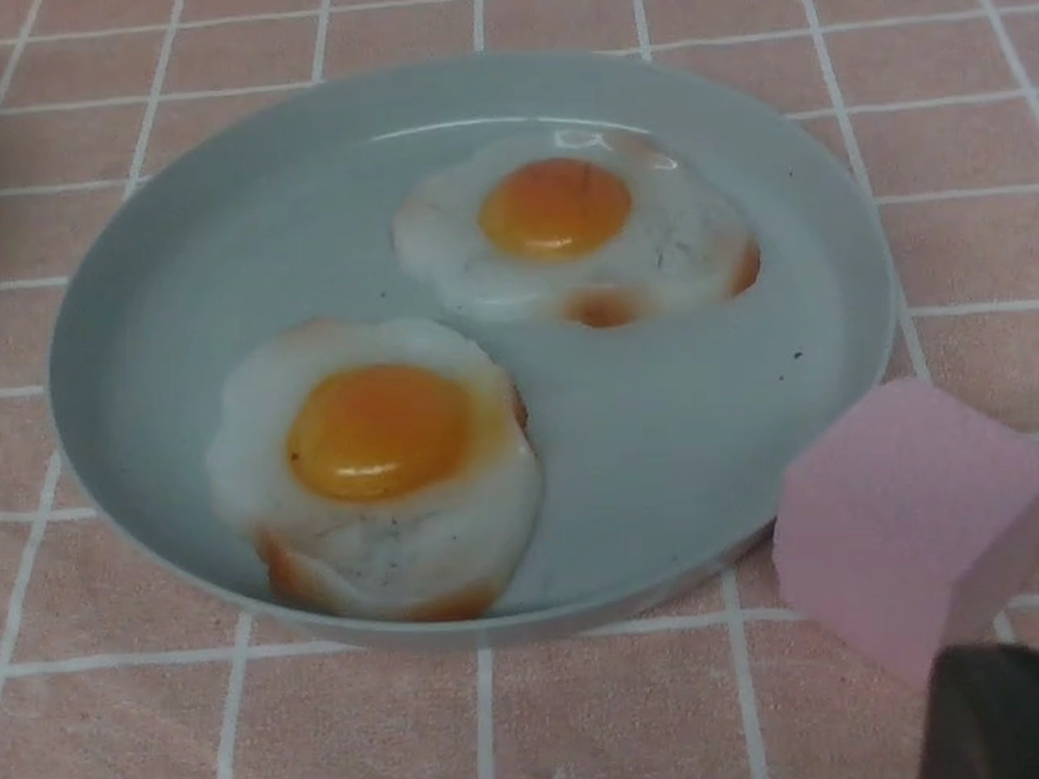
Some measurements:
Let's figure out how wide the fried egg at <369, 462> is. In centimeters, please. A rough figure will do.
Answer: 7
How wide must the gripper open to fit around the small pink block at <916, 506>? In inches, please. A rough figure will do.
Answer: 2
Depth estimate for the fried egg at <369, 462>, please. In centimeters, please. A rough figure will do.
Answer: 30
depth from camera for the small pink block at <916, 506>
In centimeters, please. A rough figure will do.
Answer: 24
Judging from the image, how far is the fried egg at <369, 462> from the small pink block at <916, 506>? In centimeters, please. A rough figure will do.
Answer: 11
